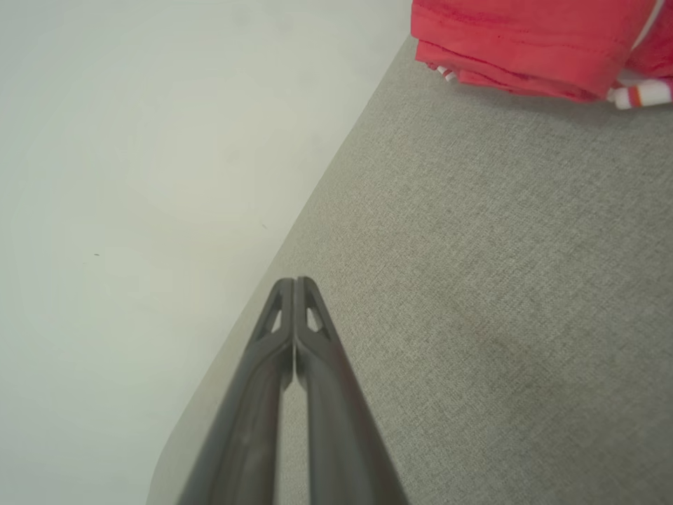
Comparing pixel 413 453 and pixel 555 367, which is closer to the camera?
pixel 555 367

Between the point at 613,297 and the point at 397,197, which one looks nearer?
the point at 613,297

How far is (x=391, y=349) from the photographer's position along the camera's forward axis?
8.41 inches

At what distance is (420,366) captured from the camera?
0.627ft

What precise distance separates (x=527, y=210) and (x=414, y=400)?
4.52 inches

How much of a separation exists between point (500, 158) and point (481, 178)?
0.014 m

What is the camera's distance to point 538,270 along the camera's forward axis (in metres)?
0.164

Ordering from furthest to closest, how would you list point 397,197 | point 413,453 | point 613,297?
point 397,197 > point 413,453 > point 613,297

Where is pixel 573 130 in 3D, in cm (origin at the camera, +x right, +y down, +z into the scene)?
(11.7, -6.0, 18.1)

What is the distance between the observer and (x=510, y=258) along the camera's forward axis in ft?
0.582

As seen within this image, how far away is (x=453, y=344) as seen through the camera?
181mm

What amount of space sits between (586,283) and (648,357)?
0.035 metres

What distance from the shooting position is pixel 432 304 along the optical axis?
20.4 cm

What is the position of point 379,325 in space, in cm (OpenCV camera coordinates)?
(2.9, 4.9, 23.4)

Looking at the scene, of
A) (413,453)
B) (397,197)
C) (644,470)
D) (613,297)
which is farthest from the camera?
(397,197)

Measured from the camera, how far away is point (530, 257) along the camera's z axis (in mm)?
170

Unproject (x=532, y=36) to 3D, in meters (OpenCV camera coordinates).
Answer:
(0.087, -0.096, 0.164)

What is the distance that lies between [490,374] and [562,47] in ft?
0.467

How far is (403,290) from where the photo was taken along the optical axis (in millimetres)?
230

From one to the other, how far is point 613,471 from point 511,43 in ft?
0.602

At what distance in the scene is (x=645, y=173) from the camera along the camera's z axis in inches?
5.79

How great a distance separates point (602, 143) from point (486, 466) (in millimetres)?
154

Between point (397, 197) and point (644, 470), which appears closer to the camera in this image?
point (644, 470)
